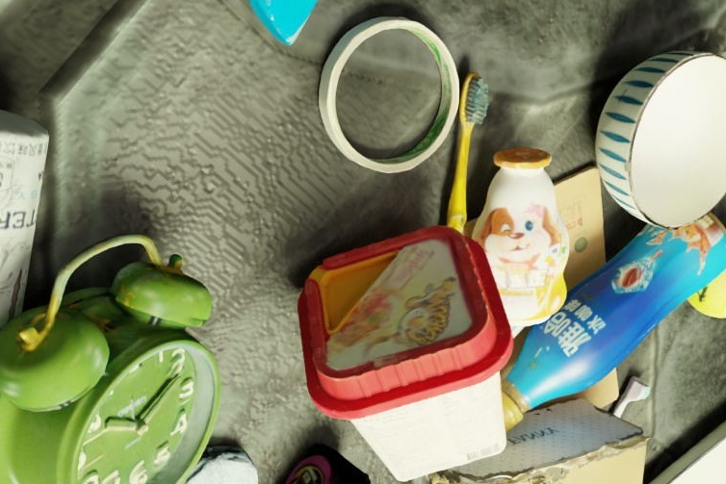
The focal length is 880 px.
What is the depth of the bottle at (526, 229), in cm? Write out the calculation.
Edge pixels: (502, 150), (541, 322)
Real size: about 11.3 cm
Size in the image = sqrt((541 - 502)^2 + (322 - 150)^2) = 176 px
Depth = focal length * real size / size in the image = 880 * 11.3 / 176 = 56.5 cm
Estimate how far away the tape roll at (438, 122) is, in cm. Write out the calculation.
Edge pixels: (388, 16), (388, 173)
Real size: about 9.0 cm
Size in the image = 173 - 16 = 157 px
Depth = focal length * real size / size in the image = 880 * 9.0 / 157 = 50.4 cm
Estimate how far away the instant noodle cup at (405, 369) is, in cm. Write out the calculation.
Edge pixels: (407, 232), (407, 480)
Real size: about 15.0 cm
Size in the image = 480 - 232 = 248 px
Depth = focal length * real size / size in the image = 880 * 15.0 / 248 = 53.2 cm
